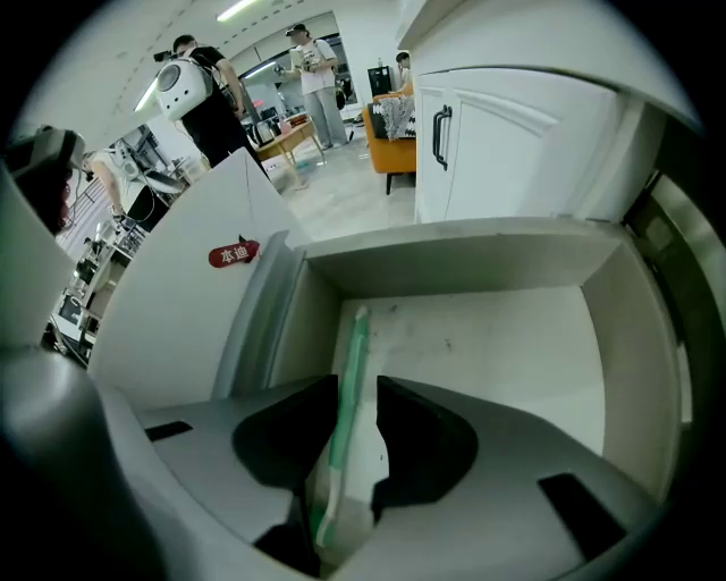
What distance separates the point at x=348, y=191 from the camera? Tell me briefly.
=> The camera is 46.2 inches from the point at x=348, y=191.
Depth order question: does the point at x=284, y=180 come after the point at x=278, y=146 going away from the camera? Answer yes or no.
=> yes
What's the depth of the point at x=263, y=154 in this frame? Tell me briefly.
=> That's 44.3 inches.
Looking at this photo, what's the depth of the point at x=475, y=191? Tell me briefly.
=> About 7.4 inches from the camera.
How far is the point at x=357, y=216 from me, looking through this camera? Tell me briefly.
=> 39.3 inches, roughly.
Range to the point at x=334, y=202? Tell me briefly.
=> About 44.9 inches from the camera.
Distance from the point at x=357, y=216 to the point at x=348, y=191? Tell me briefly.
=> Best guess: 13.8 inches.
